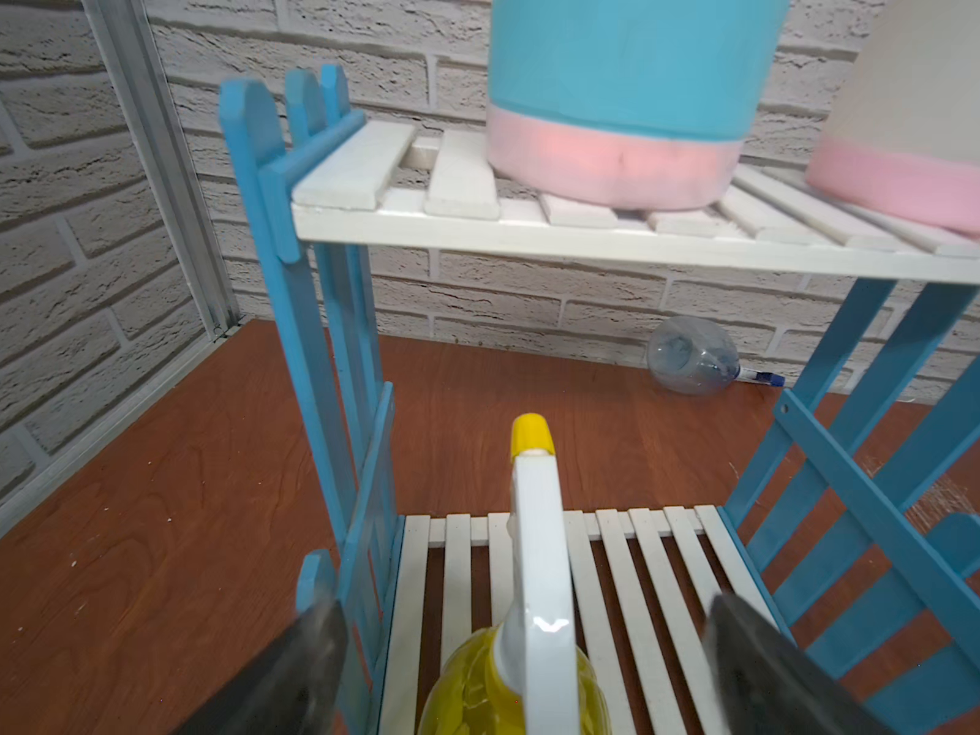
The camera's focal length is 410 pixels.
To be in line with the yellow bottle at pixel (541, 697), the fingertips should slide 0.1 in to the right.
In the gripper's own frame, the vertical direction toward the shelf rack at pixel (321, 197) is up.
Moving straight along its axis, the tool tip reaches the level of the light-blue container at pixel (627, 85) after 2.2 in.
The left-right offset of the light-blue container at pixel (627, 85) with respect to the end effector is 0.9 in to the right.
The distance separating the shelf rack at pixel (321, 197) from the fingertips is 4.2 in.
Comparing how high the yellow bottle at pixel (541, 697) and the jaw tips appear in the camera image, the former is lower.
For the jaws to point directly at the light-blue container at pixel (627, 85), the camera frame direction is up.
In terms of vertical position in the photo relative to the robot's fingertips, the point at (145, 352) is further up.
